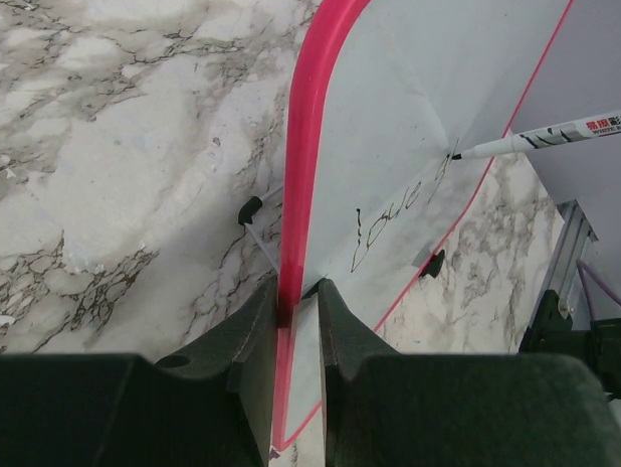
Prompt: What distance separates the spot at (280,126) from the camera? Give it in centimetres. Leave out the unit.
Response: 36.0

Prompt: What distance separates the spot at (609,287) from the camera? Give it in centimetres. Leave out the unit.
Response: 71.1

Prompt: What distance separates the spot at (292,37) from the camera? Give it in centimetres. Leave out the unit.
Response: 39.4

